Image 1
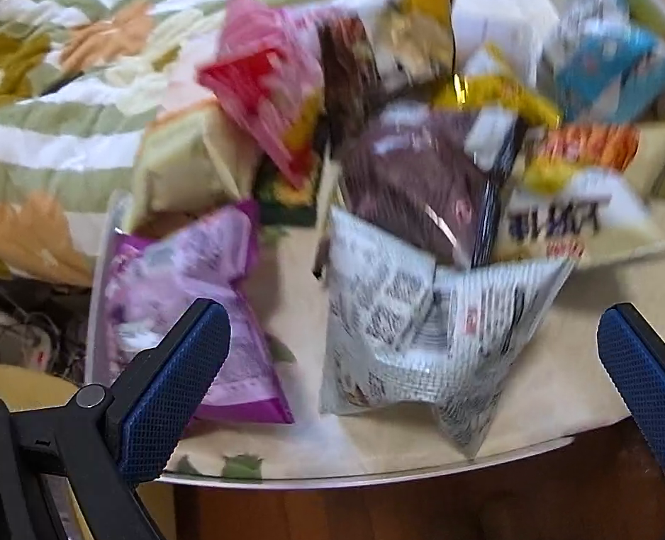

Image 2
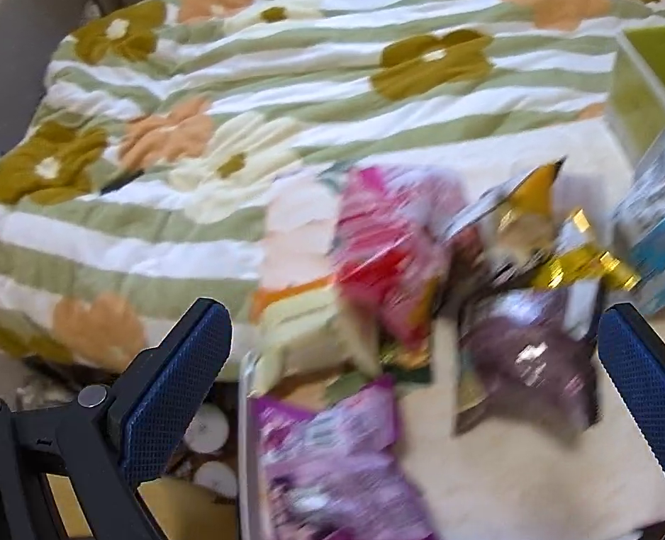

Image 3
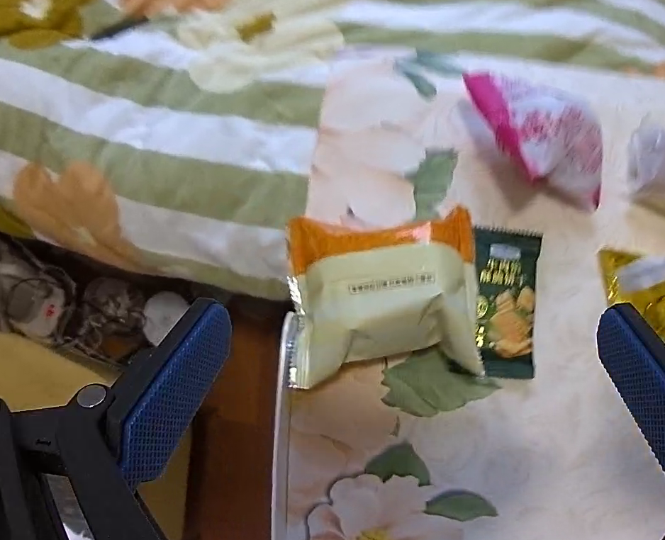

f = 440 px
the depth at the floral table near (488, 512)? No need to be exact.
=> 0.25 m, roughly.
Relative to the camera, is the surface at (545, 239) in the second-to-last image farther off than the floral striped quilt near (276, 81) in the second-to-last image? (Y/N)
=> N
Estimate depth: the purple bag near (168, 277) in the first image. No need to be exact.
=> About 0.24 m from the camera.
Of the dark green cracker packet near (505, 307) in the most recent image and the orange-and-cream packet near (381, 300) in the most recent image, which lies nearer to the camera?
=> The orange-and-cream packet is nearer.
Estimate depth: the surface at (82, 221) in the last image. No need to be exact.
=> It's roughly 0.66 m from the lens.
